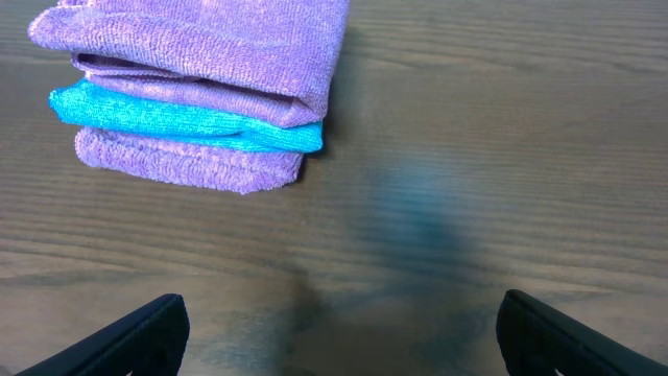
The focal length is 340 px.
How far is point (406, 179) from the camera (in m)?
0.225
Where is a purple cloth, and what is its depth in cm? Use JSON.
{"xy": [237, 56], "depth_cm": 16.3}
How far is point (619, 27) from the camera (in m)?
0.300
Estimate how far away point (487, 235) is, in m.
0.203
